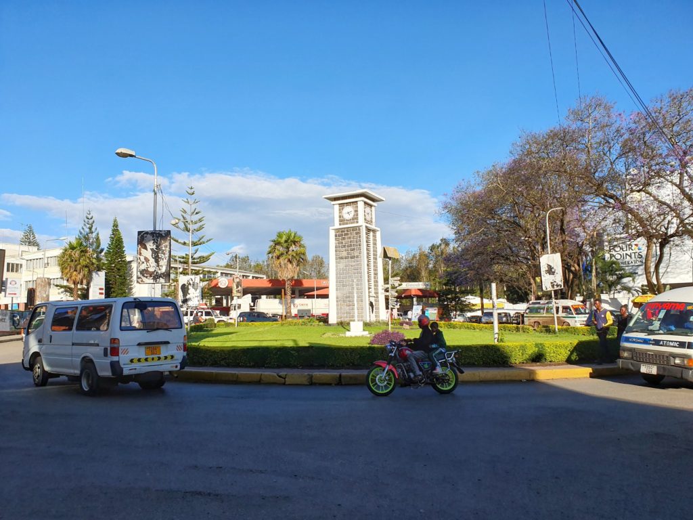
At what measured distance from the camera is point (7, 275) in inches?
2785

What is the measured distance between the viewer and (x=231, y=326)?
3747cm

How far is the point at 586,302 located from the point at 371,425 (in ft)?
131

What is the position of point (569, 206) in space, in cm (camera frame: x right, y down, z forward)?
(1422, -343, 3266)

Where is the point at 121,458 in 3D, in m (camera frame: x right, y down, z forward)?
(-2.39, 2.11, 5.45)

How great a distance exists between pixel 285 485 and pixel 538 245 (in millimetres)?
35661

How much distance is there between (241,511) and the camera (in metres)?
3.99

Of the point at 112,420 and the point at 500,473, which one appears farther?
the point at 112,420

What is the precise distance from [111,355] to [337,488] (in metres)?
6.60

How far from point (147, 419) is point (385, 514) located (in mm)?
4839

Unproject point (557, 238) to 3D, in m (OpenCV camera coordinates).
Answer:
(14.99, -1.52, 36.41)

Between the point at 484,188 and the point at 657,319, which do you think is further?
the point at 484,188

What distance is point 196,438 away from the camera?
630cm

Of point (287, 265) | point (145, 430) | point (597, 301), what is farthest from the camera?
point (287, 265)

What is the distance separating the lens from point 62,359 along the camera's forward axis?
10617 millimetres

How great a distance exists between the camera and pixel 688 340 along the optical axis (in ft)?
32.8

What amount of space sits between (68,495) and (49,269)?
3030 inches

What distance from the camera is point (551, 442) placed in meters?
6.04

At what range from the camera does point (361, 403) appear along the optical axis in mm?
8727

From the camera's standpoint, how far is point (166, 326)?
33.9ft

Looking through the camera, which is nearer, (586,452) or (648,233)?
(586,452)

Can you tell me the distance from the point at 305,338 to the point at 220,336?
5.77 metres

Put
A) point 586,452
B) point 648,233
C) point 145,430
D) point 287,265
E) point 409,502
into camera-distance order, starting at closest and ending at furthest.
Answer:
point 409,502 < point 586,452 < point 145,430 < point 648,233 < point 287,265
